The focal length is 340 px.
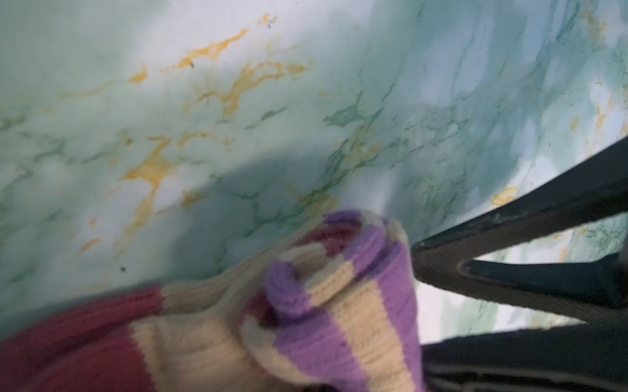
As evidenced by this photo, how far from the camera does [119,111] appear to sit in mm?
71

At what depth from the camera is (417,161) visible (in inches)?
4.68

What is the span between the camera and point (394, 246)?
0.239ft

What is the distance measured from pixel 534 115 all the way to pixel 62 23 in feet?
0.580

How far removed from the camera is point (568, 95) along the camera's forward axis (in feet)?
0.560

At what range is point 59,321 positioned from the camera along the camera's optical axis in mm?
68

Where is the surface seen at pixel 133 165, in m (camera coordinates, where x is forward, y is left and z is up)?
(0.074, 0.039, 0.006)

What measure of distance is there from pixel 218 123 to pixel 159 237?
1.13 inches

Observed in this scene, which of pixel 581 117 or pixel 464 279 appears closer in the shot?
pixel 464 279

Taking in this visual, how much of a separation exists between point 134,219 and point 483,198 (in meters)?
0.130

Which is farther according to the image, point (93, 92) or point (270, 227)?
point (270, 227)

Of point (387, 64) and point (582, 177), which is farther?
point (387, 64)

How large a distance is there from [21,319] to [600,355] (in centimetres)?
10.9

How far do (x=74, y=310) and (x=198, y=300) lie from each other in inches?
0.96

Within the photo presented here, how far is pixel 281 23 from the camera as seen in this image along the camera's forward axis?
8.7 centimetres

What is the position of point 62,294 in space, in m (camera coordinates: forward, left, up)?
(0.070, 0.052, -0.019)

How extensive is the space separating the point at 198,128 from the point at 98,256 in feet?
0.111

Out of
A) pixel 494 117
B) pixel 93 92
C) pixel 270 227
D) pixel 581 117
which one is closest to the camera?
pixel 93 92

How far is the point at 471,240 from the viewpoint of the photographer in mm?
94

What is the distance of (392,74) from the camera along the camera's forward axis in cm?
10.9

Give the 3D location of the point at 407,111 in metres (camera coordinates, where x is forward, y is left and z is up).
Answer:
(0.114, -0.032, 0.027)

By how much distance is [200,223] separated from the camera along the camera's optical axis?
0.083 metres

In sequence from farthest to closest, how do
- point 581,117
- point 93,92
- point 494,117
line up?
point 581,117, point 494,117, point 93,92
